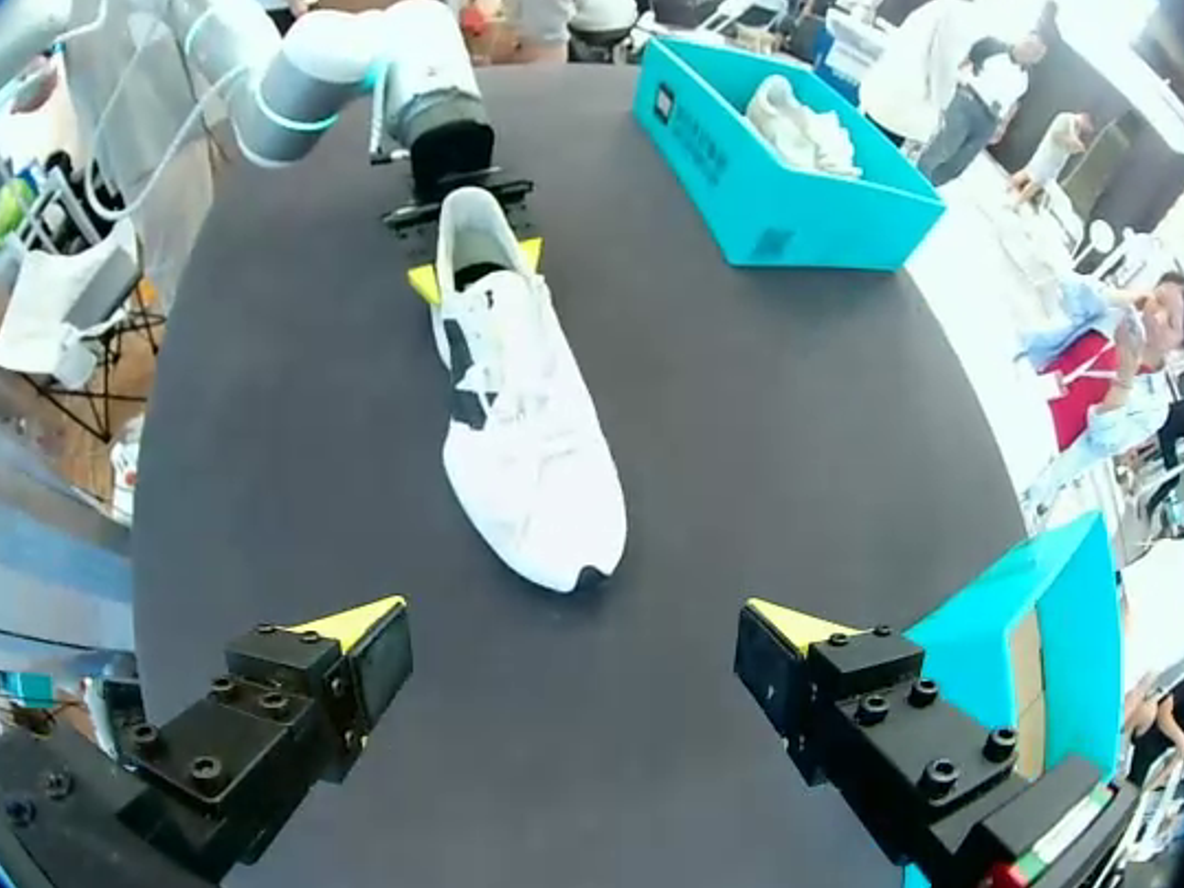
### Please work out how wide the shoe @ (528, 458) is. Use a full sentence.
The real-world width of the shoe @ (528, 458) is close to 9.0 centimetres.

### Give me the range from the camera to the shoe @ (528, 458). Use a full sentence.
From where the picture was taken, the shoe @ (528, 458) is about 27.5 centimetres away.

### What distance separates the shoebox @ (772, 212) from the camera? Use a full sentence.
Looking through the camera, the shoebox @ (772, 212) is about 38.6 centimetres away.

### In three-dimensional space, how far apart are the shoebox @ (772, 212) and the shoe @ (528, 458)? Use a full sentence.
The actual distance between the shoebox @ (772, 212) and the shoe @ (528, 458) is close to 34.0 centimetres.

